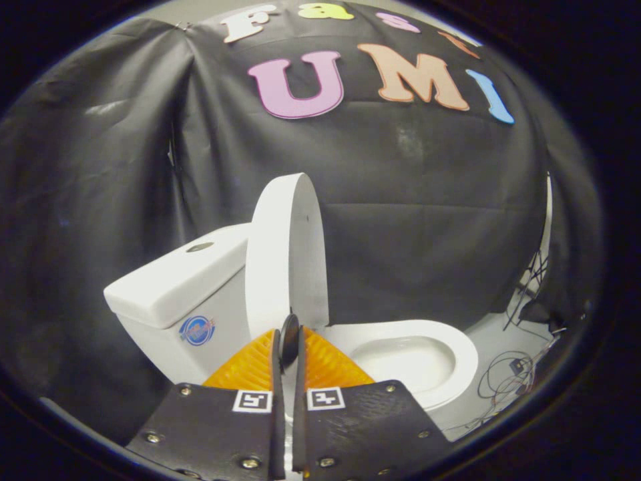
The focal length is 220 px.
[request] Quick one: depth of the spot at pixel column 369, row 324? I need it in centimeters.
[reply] 51.5cm
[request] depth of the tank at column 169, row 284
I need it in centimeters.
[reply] 18.2cm
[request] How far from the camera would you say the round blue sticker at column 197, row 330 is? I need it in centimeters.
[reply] 19.8cm
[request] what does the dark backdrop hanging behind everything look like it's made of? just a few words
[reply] black fabric or thin sheeting
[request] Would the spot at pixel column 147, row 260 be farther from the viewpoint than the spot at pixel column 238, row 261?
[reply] yes
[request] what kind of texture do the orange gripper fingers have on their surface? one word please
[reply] ridged
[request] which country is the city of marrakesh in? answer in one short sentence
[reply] marrakesh is in morocco.
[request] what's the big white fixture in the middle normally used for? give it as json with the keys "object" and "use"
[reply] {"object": "toilet", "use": "going to the bathroom and flushing away waste"}
